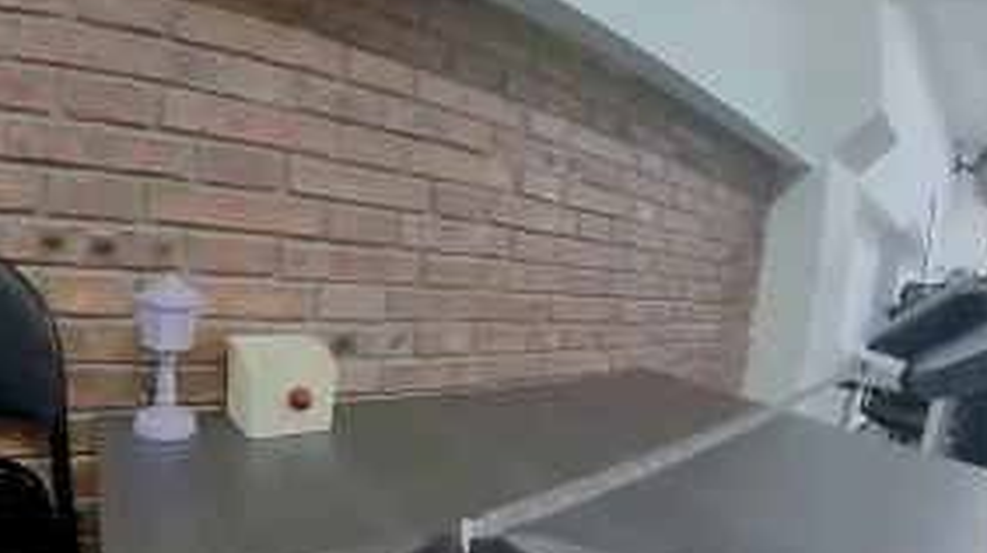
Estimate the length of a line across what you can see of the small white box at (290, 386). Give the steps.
Physical size ≈ 13.2 cm
Endpoints: (229, 386), (334, 386)
Apparent size = 334 - 229 = 105 px
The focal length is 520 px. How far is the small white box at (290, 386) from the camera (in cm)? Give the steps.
Depth = focal length × physical size / apparent size = 520 × 13.2 / 105 = 65.4 cm
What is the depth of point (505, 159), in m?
0.949
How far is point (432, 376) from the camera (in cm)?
90.5
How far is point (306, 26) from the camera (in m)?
0.697
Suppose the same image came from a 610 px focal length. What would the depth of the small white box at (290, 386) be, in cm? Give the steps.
Depth = focal length × physical size / apparent size = 610 × 13.2 / 105 = 76.7 cm
